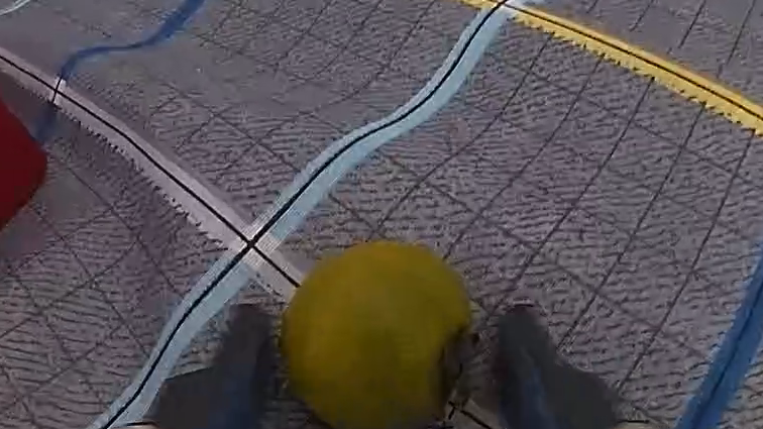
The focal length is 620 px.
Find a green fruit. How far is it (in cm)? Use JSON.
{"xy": [376, 324], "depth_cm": 10.1}
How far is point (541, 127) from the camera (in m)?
0.161
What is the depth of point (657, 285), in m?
0.128
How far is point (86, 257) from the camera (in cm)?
15.2
